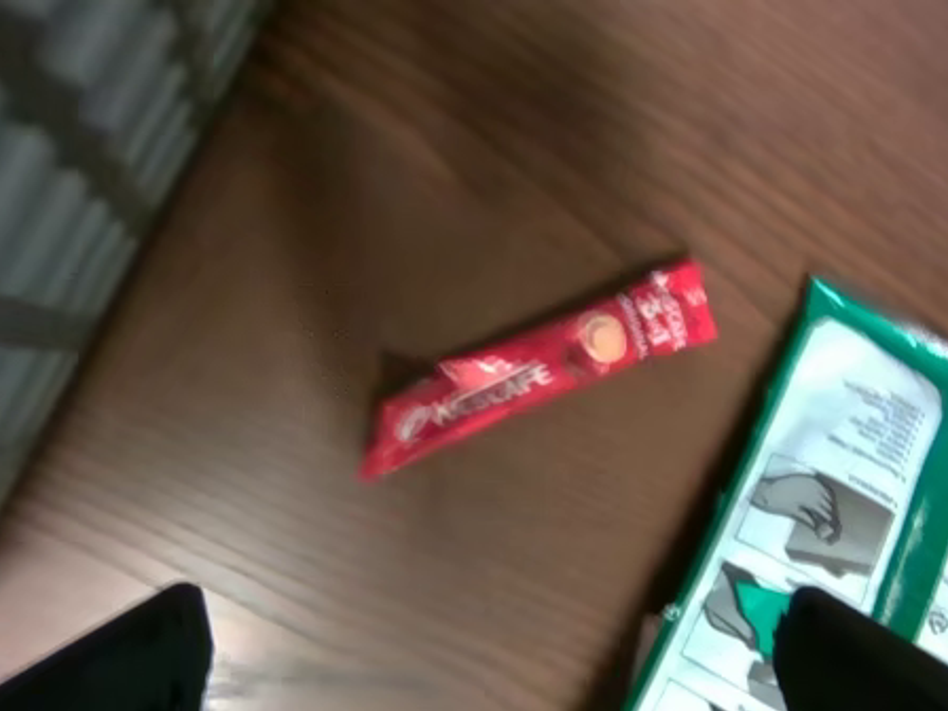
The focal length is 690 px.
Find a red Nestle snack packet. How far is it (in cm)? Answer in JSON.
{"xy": [650, 320], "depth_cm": 27.0}
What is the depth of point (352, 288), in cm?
25.9
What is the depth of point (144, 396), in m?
0.241
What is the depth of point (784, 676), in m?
0.094
